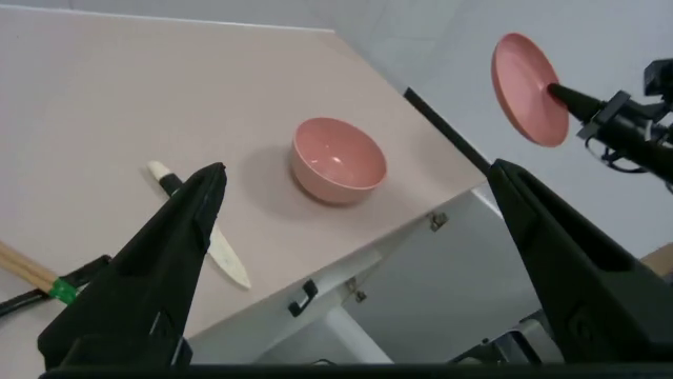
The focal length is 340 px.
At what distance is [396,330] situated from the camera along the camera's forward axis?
1059 millimetres

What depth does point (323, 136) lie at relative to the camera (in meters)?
0.544

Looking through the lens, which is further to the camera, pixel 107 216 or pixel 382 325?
pixel 382 325

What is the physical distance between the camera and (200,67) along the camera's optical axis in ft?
2.004

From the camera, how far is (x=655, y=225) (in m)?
1.007

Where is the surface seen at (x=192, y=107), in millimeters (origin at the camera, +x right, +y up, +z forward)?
(-221, 136, 535)

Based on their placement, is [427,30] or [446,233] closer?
[446,233]

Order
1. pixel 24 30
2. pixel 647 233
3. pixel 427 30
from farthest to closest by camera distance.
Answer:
pixel 427 30
pixel 647 233
pixel 24 30

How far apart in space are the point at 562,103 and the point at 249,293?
20.64 inches

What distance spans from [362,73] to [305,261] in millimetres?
591

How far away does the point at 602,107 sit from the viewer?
1.596 feet

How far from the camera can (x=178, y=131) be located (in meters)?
0.490

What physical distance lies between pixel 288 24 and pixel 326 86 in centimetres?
26.7

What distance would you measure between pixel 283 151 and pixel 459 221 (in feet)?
1.515

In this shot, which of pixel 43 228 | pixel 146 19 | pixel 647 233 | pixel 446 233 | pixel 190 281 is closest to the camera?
pixel 190 281

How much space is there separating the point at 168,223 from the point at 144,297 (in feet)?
0.089

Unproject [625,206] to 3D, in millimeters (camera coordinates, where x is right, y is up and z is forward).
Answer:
(883, -34, 1042)

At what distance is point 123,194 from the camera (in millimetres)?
394

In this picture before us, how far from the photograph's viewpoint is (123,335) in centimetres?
6.7

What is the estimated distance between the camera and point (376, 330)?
1.114 meters

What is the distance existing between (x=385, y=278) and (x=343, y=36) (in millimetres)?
734

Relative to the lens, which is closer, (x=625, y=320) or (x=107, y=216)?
(x=625, y=320)

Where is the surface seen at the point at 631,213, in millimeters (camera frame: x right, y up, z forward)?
(897, -53, 1037)
